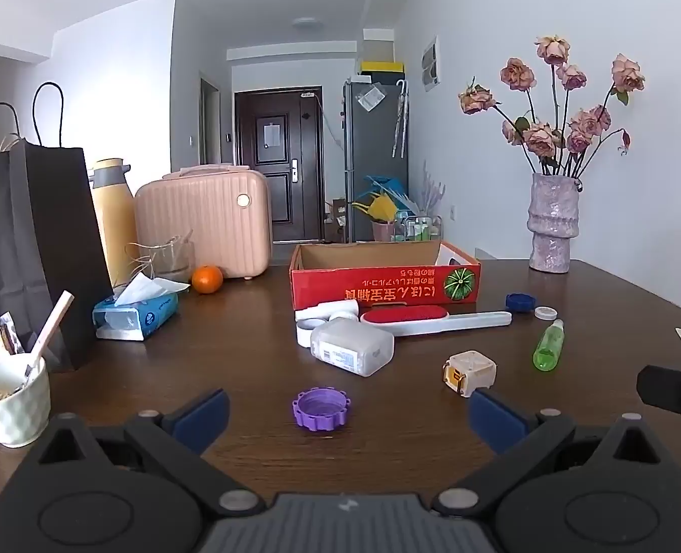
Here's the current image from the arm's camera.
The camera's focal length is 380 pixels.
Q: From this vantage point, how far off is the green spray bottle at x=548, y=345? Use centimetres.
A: About 41.2cm.
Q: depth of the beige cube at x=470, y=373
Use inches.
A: The beige cube at x=470, y=373 sits about 14.1in away.
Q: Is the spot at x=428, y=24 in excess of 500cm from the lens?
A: No
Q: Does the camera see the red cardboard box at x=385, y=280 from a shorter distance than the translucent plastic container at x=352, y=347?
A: No
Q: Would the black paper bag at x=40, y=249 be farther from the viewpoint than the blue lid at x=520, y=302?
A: No
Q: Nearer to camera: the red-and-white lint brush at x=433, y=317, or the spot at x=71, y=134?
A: The red-and-white lint brush at x=433, y=317 is closer.
